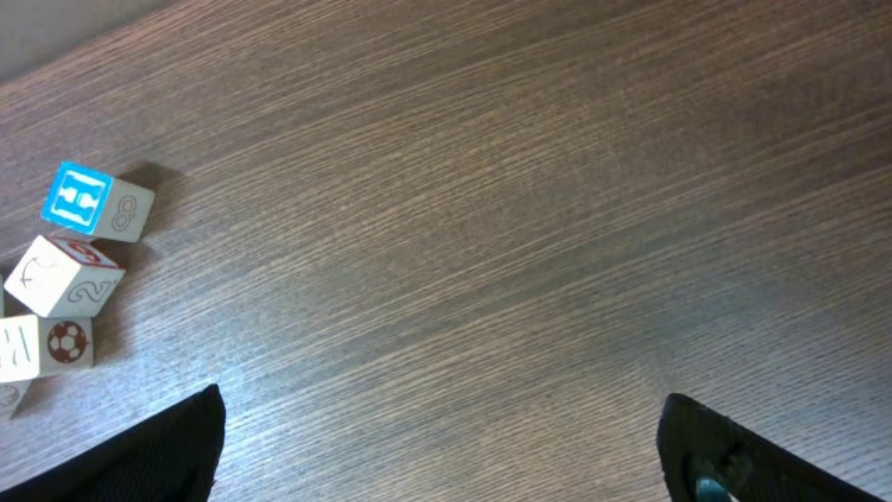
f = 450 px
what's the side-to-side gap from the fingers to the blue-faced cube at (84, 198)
For the blue-faced cube at (84, 198): 17.4 cm left.
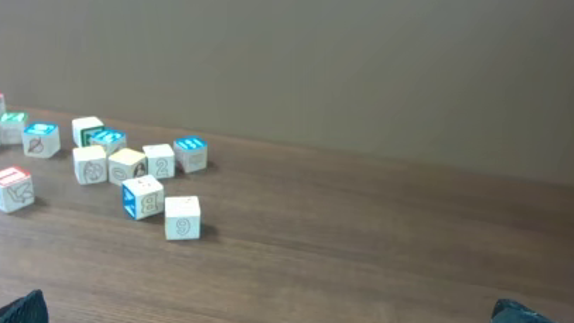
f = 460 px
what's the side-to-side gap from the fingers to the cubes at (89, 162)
For the cubes at (89, 162): 19.0 cm left.
